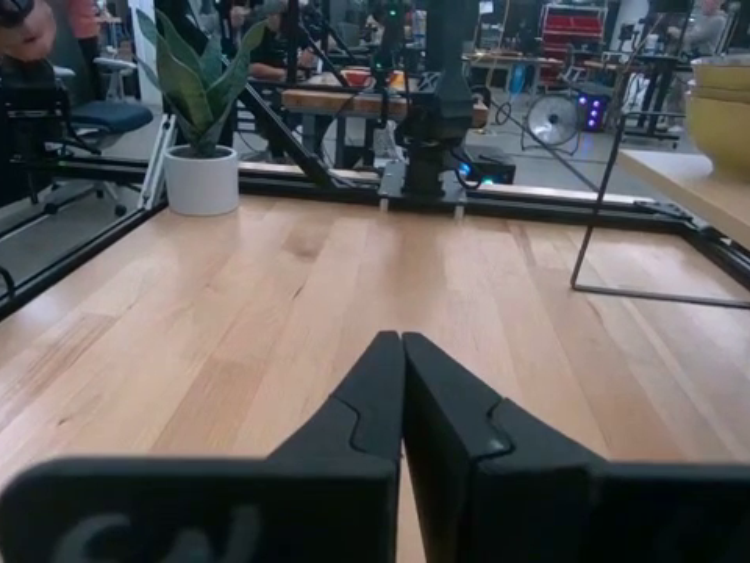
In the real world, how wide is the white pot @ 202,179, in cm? Approx. 9.3 cm.
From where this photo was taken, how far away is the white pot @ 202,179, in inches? Approx. 25.9 in.
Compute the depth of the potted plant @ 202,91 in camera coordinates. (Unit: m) Approx. 0.614 m.
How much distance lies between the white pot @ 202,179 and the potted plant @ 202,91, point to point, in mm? Approx. 108 mm.
